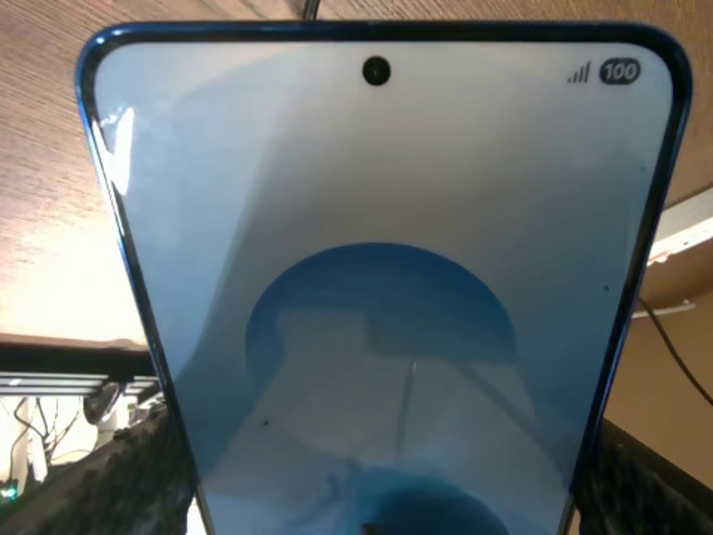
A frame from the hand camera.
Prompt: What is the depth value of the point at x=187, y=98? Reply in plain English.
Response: The camera sees the point at x=187, y=98 at a depth of 2.5in.

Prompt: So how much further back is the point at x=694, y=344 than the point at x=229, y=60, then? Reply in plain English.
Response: In this image, the point at x=694, y=344 is behind the point at x=229, y=60 by roughly 24.9in.

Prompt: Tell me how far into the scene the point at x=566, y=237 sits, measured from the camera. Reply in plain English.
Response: The depth of the point at x=566, y=237 is 2.6in.

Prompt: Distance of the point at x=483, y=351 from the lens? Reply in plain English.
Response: The point at x=483, y=351 sits 3.0in from the camera.

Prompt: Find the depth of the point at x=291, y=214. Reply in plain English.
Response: The distance from the camera to the point at x=291, y=214 is 2.7in.

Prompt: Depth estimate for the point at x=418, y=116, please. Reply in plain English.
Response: From the viewpoint of this photo, the point at x=418, y=116 is 2.4in away.

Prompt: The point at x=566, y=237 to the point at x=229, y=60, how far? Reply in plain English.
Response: The vector from the point at x=566, y=237 to the point at x=229, y=60 has a length of 2.0in.

